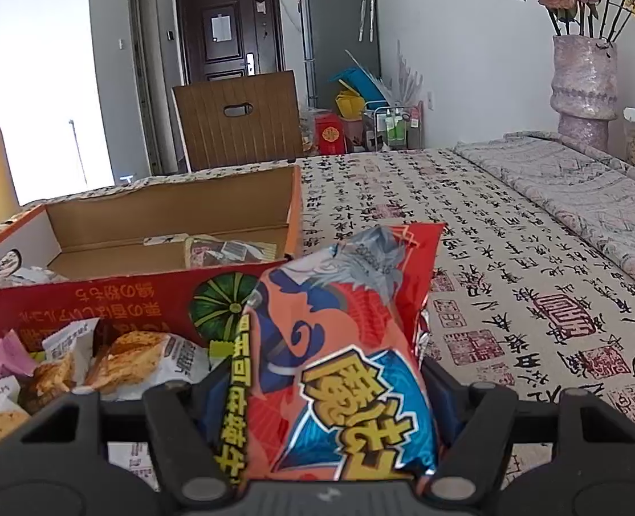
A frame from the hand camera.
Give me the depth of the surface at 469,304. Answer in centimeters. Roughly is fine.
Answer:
Approx. 31 centimeters.
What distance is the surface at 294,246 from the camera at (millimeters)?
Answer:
Approx. 258 millimeters.
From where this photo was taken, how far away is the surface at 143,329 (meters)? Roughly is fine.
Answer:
Approx. 0.26 meters.
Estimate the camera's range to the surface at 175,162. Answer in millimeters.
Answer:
Approx. 4065 millimeters.
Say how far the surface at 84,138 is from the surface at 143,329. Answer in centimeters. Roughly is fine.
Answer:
Approx. 288 centimeters.
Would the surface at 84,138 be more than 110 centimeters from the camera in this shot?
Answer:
Yes.
